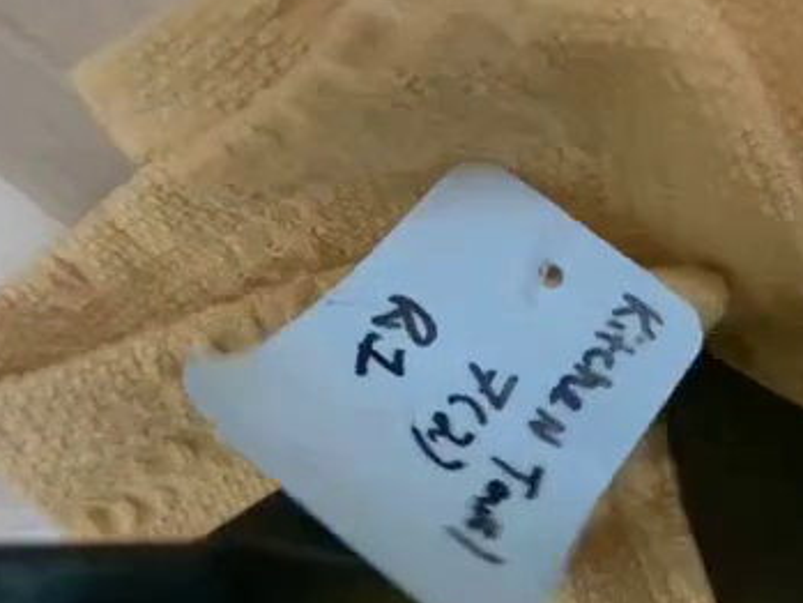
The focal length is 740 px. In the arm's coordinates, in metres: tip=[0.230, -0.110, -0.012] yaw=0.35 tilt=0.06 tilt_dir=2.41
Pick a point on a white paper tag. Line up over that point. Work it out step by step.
White paper tag: pixel (459, 394)
Going straight down, the gripper lands at: (571, 393)
Gap right in the image ≈ -0.014 m
Gap up in the image ≈ 0.014 m
Image right, in the arm's axes = (cos(yaw), sin(yaw)) = (cos(0.35), sin(0.35)) = (0.939, 0.343)
Image up, in the arm's axes = (-sin(yaw), cos(yaw)) = (-0.343, 0.939)
Move = gap right * image right + gap up * image up = -0.014 * (0.939, 0.343) + 0.014 * (-0.343, 0.939) = (-0.018, 0.008) m
Target = tip + move = (0.230, -0.110) + (-0.018, 0.008) = (0.212, -0.102) m
Distance to move = sqrt((-0.018)^2 + 0.008^2) = 0.01970 m
Lined up before moving (within 0.02 m)? 0.01970 < 0.02, so yes
